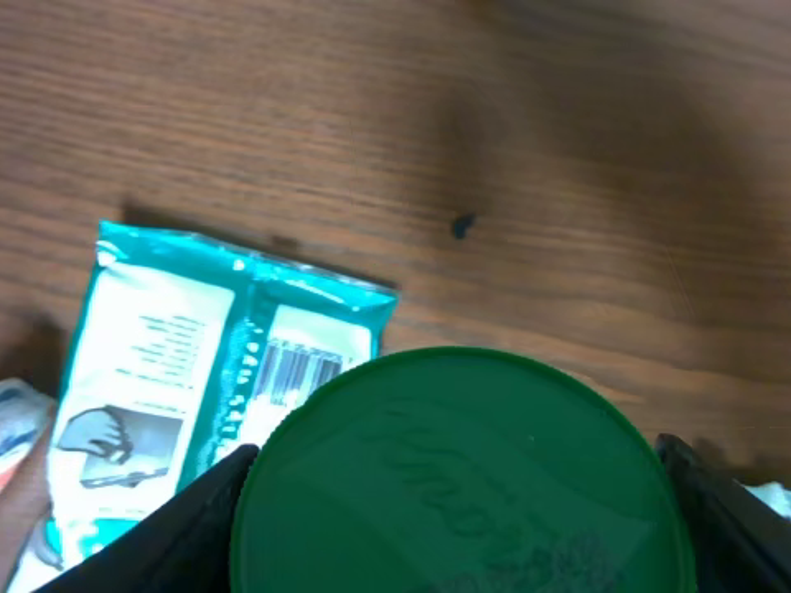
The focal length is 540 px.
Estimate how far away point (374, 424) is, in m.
0.074
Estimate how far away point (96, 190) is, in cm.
25.5
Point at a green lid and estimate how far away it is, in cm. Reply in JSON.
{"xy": [457, 476], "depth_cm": 7.1}
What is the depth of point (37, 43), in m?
0.252
